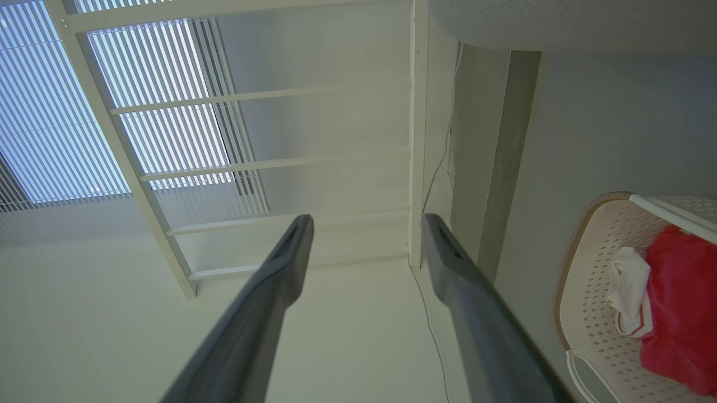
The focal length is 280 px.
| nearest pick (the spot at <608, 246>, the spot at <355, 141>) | spot at <608, 246> |
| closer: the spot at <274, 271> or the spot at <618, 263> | spot at <274, 271> |
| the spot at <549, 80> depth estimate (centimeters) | 57.1 |
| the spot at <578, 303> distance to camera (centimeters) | 42.8 |
